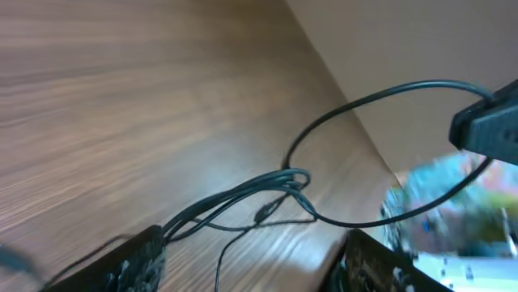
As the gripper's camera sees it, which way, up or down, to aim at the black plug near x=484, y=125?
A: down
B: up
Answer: B
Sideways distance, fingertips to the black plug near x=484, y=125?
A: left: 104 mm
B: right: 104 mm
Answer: B
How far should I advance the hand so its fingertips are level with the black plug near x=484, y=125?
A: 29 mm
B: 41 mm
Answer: B
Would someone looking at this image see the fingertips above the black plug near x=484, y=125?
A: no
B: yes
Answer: A
